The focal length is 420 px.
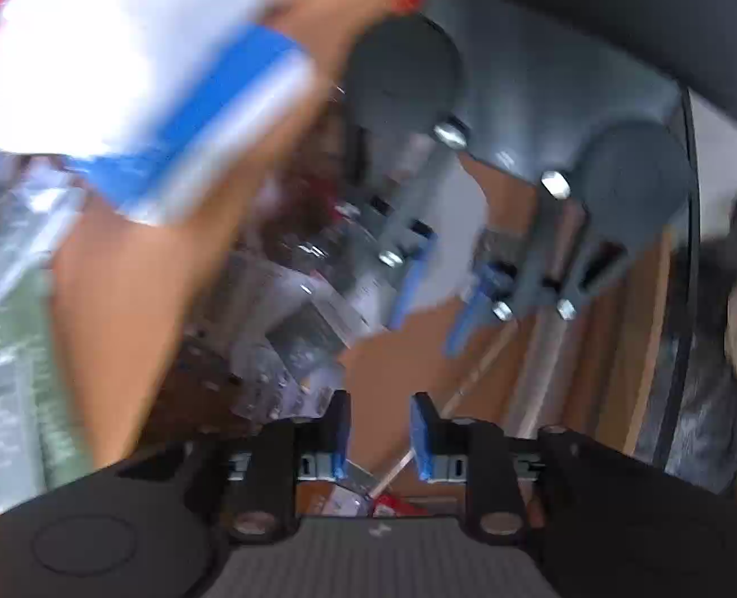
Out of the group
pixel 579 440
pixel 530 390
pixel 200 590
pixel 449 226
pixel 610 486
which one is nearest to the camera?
pixel 200 590

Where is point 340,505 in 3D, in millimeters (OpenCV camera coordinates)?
(-18, 129, 239)

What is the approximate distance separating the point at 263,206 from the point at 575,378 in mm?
266

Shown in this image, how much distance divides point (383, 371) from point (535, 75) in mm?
210

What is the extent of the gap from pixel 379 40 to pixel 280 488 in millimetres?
127

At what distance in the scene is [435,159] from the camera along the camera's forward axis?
0.135 metres

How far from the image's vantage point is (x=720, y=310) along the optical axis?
314 millimetres

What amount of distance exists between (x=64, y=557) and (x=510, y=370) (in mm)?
261

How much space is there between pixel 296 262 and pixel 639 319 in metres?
0.241

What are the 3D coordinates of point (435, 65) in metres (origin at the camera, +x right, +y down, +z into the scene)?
(0.020, -0.072, 0.114)

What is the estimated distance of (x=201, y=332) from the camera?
303mm

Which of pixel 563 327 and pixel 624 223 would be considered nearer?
pixel 624 223

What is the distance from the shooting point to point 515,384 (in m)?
0.257

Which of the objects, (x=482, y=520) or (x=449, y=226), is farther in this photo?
(x=449, y=226)

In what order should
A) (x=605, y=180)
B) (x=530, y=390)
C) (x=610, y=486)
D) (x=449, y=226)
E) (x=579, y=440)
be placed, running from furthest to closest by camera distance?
(x=449, y=226) → (x=530, y=390) → (x=605, y=180) → (x=579, y=440) → (x=610, y=486)

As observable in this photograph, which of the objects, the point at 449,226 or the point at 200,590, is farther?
the point at 449,226

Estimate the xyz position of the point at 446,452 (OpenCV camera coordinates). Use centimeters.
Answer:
(2.0, 4.0, 10.2)

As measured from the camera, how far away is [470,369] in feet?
0.873

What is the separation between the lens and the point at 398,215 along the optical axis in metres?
0.156

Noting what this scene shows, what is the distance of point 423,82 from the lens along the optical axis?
11.8 cm

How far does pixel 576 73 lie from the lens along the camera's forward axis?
9.8 cm

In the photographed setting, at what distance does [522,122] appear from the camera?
0.115 m

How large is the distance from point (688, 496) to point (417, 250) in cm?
14.1
